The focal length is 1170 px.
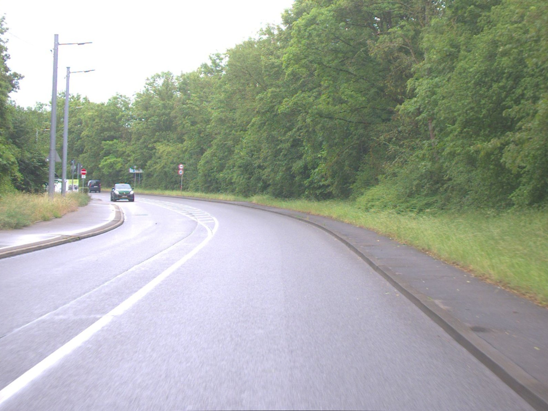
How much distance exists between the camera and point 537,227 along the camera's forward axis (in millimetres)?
26991

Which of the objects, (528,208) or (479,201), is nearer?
(528,208)

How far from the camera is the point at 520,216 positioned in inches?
1260

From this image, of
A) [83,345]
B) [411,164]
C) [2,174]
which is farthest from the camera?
[411,164]

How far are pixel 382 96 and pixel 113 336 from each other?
55.3 metres

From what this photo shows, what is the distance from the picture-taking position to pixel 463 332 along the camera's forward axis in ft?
38.2

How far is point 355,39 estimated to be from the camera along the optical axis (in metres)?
58.4

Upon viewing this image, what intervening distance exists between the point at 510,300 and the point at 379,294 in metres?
2.22

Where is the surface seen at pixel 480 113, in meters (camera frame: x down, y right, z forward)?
(-2.68, 6.04, 34.30)

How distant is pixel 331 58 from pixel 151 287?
41960mm

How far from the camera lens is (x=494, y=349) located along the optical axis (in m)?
10.3

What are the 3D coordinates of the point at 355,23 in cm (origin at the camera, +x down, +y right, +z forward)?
(-870, 391, 5660)

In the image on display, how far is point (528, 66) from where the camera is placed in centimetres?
3214

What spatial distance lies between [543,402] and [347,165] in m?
62.8

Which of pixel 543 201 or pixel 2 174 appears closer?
pixel 543 201

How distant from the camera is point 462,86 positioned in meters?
35.5

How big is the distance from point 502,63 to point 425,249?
1034 cm

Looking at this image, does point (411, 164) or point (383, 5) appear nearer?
point (411, 164)

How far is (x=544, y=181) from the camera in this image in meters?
31.0

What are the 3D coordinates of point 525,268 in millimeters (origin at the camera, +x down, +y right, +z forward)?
(817, 3310, 15407)

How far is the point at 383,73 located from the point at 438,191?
1590cm

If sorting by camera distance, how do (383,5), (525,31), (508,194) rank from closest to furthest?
1. (525,31)
2. (508,194)
3. (383,5)

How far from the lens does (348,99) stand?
224 ft
